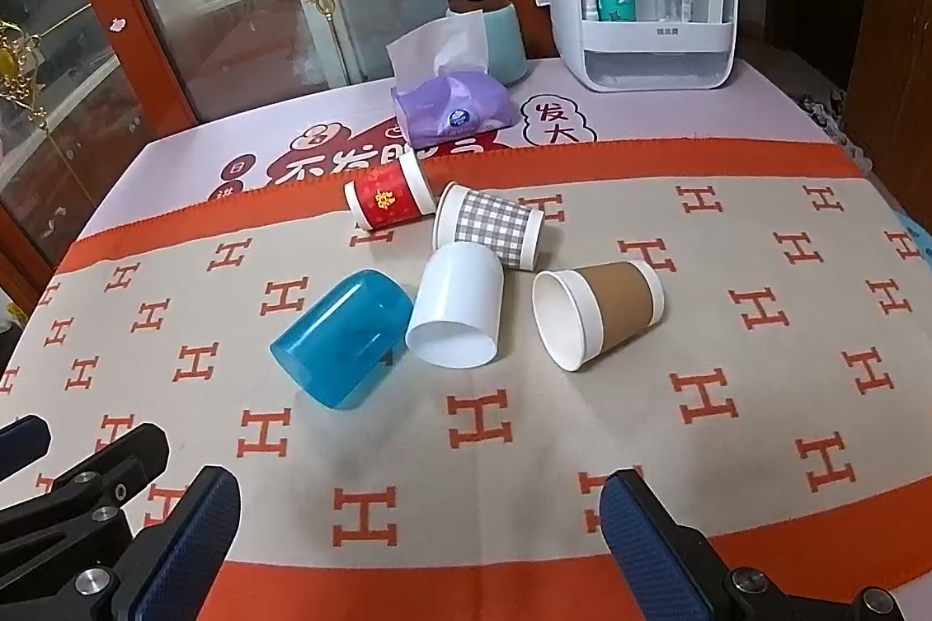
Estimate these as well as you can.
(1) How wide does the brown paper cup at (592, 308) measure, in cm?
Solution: 6.2
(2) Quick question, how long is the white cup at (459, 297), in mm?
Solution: 103
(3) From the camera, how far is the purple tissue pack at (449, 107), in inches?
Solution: 22.7
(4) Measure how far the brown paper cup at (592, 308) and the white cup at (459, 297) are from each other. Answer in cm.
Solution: 9.8
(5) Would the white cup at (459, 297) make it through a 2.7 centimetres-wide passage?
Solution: Nope.
